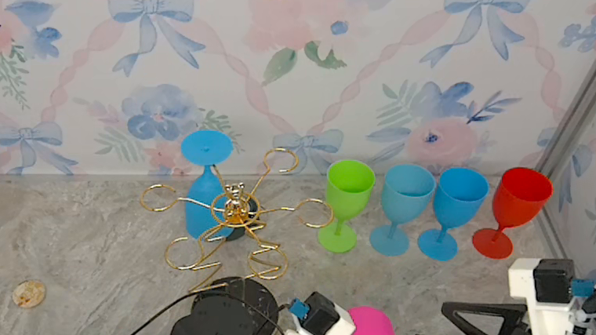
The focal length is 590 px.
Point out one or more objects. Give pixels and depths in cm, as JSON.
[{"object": "green wine glass", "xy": [350, 185], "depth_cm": 100.6}, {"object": "round cracker piece", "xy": [27, 294], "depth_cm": 104.5}]
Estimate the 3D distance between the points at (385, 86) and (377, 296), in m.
0.40
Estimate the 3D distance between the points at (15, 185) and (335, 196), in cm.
66.8
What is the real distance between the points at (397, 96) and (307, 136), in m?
0.19
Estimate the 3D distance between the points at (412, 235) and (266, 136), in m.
0.35
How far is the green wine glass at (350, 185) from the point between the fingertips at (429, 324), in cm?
44.9
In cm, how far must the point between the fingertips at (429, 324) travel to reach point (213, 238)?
33.2
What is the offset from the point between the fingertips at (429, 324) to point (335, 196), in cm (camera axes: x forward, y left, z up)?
41.4, 2.0, 16.1
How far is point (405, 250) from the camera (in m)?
1.13
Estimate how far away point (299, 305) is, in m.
0.56
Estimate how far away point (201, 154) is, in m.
0.84
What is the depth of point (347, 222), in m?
1.16
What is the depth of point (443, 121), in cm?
115.8
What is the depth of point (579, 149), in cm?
115.9
